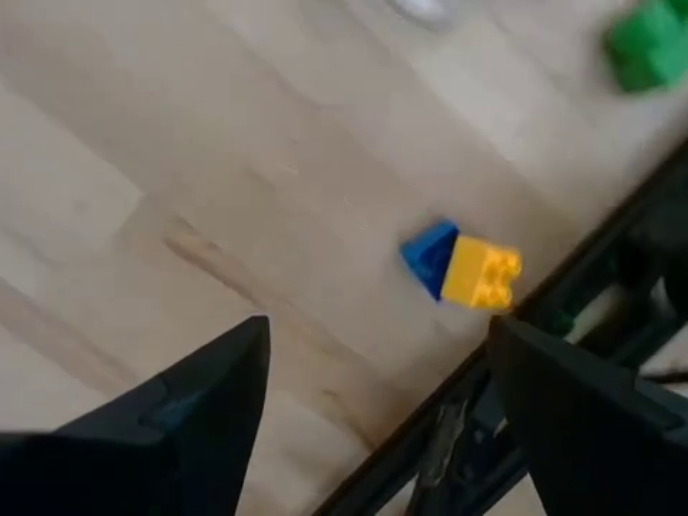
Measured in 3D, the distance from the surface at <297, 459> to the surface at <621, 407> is 0.27 meters.
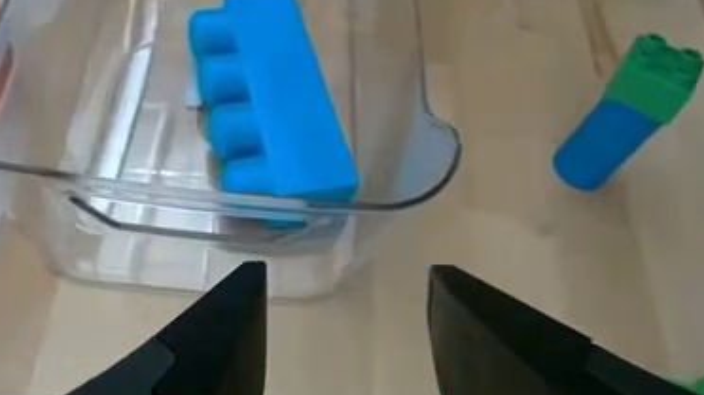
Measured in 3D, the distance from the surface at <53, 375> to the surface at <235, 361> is 0.20 meters.
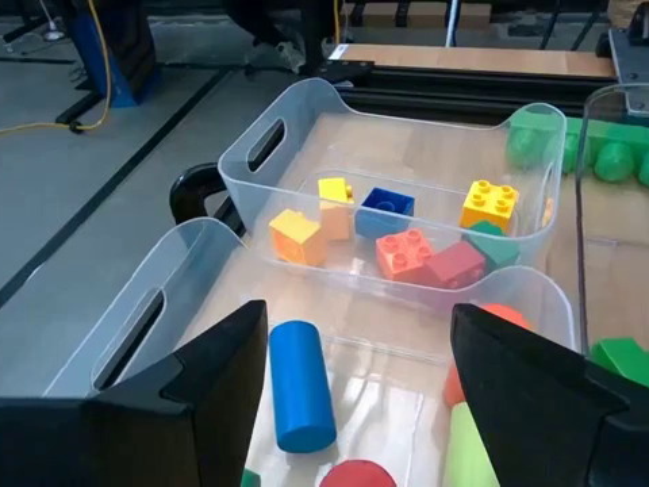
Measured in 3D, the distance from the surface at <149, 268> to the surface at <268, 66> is 2.59 meters.
